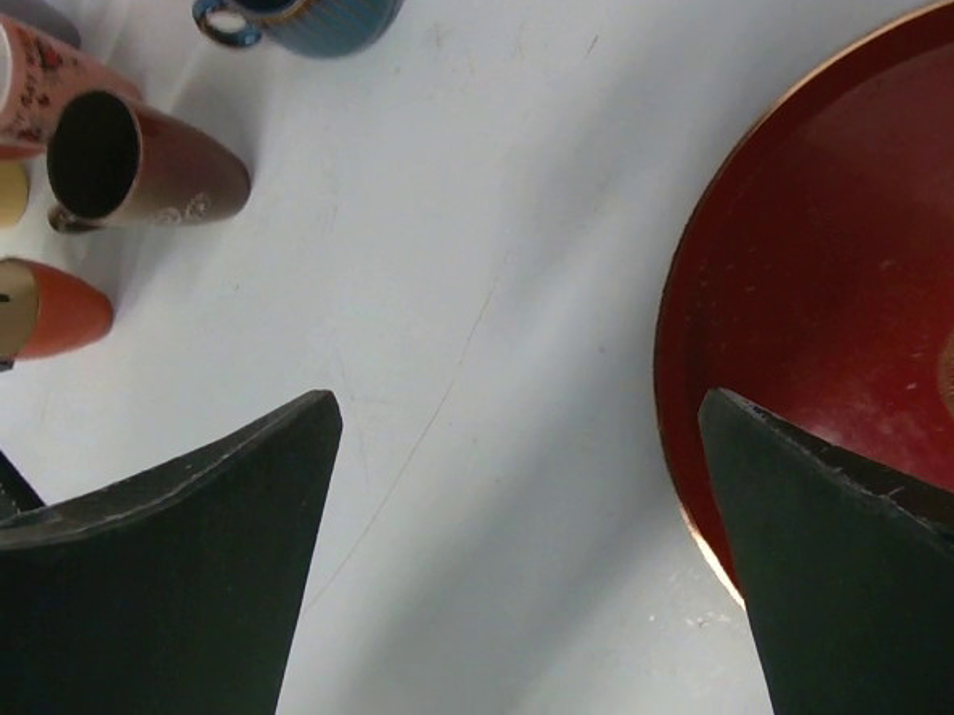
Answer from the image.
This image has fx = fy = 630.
Prompt: How far apart sideways are the gripper tips and the red plate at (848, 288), and in what direction in centimeters?
Response: Right 14.2 cm.

Prompt: Please say distance from gripper finger tip until the orange mug at (52, 312). (Unit: centimeters)
Response: 36.9 cm.

Prompt: If the hand keeps moving straight where it points, how far until the fingertips are level with the red plate in centimeters?
Response: 10.5 cm.

